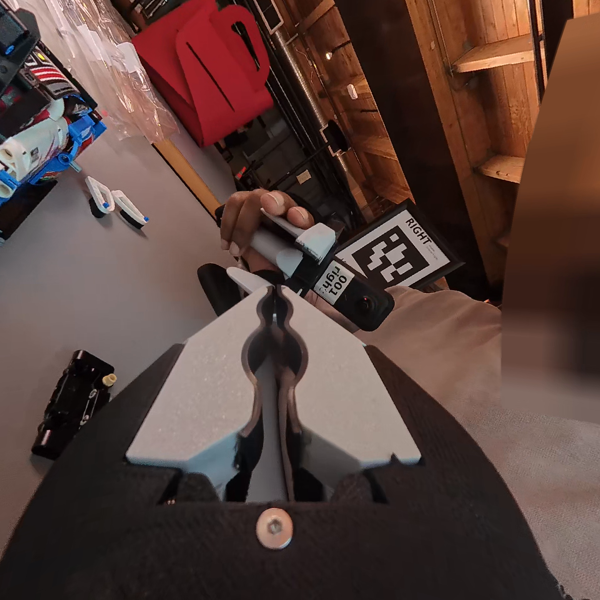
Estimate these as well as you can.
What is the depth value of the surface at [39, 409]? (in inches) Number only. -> 5.0
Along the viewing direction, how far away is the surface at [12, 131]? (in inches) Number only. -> 5.7
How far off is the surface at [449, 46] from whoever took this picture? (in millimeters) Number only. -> 3593
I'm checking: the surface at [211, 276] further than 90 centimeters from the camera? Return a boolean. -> False
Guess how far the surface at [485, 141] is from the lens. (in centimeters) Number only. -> 417.5
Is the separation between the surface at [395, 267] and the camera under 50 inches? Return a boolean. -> True
